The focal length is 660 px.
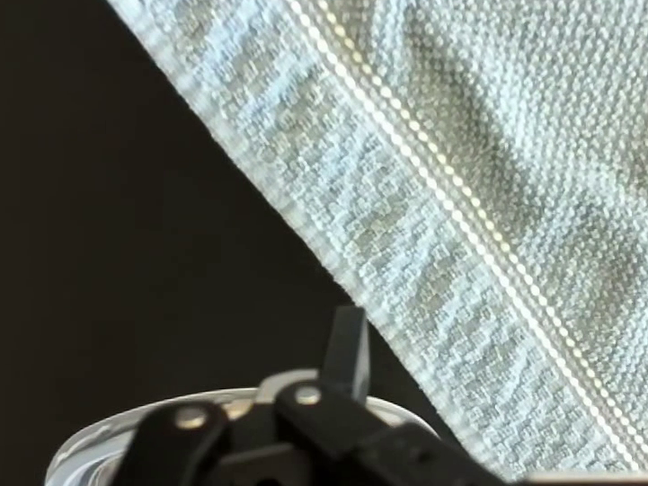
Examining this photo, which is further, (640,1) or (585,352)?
(585,352)

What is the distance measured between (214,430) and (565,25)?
192 millimetres

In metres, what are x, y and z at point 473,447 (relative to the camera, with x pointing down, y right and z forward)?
(0.090, 0.065, 0.279)

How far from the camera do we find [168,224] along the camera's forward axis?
0.918 ft

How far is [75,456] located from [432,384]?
0.142 m

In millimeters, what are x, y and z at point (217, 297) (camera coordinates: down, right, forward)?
(23, -43, 284)

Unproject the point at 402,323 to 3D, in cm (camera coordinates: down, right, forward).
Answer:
(3.4, 3.3, 27.1)

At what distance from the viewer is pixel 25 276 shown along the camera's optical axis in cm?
29.6

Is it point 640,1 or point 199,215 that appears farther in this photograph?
point 199,215

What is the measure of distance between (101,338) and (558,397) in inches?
7.75

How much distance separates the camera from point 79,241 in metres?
0.288

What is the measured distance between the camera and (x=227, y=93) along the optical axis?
0.257 m

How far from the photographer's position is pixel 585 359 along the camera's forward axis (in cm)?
26.3

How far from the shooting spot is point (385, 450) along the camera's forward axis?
0.092 m

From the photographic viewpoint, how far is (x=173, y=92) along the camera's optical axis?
0.875ft

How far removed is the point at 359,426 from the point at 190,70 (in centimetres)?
18.7

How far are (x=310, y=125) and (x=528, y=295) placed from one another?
0.360 feet

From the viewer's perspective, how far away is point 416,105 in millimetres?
247

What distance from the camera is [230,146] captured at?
263mm

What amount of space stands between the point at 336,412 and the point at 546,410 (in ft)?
0.621

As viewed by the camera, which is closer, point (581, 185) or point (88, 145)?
point (581, 185)
